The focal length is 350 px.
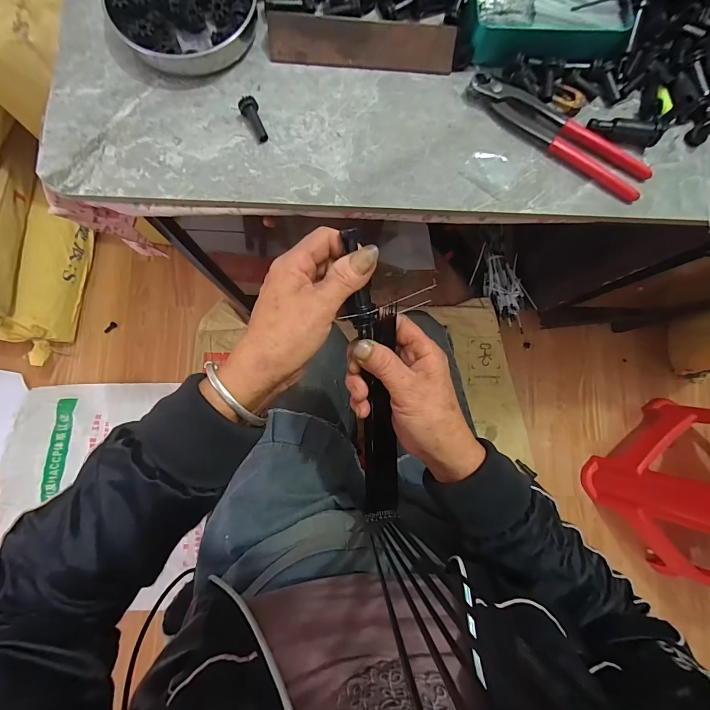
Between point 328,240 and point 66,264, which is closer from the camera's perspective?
point 328,240

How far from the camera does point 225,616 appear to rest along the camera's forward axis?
0.22m

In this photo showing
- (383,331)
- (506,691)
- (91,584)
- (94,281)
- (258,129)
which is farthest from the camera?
(94,281)

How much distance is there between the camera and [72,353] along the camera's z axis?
1.08 metres

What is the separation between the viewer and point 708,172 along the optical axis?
35.7 centimetres

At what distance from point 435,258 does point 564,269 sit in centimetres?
38.3

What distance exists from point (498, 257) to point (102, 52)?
1023 mm

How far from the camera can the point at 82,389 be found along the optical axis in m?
1.09

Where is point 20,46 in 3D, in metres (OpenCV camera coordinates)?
(-0.546, -0.502, 0.575)

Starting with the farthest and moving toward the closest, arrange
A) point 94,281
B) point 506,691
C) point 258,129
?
point 94,281 → point 258,129 → point 506,691

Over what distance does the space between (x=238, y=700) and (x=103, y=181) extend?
16.11 inches

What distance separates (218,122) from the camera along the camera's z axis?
1.124 feet

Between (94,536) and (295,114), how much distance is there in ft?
1.26

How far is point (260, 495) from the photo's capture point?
427 mm

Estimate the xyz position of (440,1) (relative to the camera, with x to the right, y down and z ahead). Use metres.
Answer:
(0.086, -0.355, 0.353)

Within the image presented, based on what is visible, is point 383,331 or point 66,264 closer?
point 383,331

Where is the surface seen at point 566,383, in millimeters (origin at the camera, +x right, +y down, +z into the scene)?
(685, 94, 1131)

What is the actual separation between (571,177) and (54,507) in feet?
1.65

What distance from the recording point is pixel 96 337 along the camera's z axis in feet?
3.55

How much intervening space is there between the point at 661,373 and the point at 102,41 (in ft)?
4.93

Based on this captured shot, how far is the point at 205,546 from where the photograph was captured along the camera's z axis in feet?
1.45

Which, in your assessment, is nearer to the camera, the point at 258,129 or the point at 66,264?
the point at 258,129

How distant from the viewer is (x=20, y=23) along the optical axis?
0.56 meters
